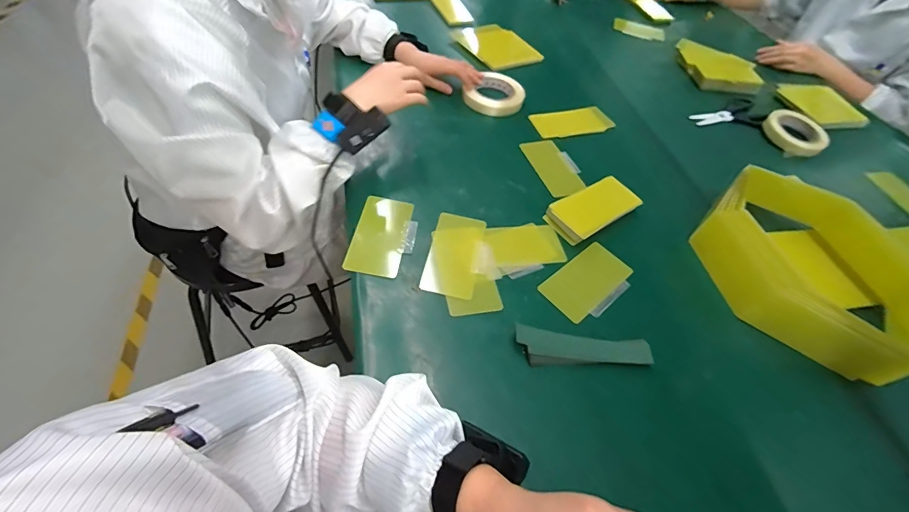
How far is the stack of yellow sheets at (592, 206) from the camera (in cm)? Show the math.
Opposite edges: (555, 230), (626, 186)
True size: about 12.9 cm
Size in pixels = sqrt((626 - 555)^2 + (230 - 186)^2) = 84 px
Focal length: about 400 px
Distance = focal length * true size / size in pixels = 400 * 12.9 / 84 = 61.4 cm
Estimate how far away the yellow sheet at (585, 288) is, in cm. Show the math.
Opposite edges: (556, 308), (619, 258)
True size: about 11.1 cm
Size in pixels = sqrt((619 - 556)^2 + (308 - 258)^2) = 80 px
Distance = focal length * true size / size in pixels = 400 * 11.1 / 80 = 55.5 cm
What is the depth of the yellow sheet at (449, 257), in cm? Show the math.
Opposite edges: (464, 216), (444, 295)
True size: about 11.2 cm
Size in pixels = sqrt((464 - 444)^2 + (295 - 216)^2) = 81 px
Distance = focal length * true size / size in pixels = 400 * 11.2 / 81 = 55.3 cm
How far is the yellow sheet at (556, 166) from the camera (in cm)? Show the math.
Opposite edges: (534, 141), (570, 195)
True size: about 11.3 cm
Size in pixels = sqrt((570 - 534)^2 + (195 - 141)^2) = 65 px
Distance = focal length * true size / size in pixels = 400 * 11.3 / 65 = 69.5 cm
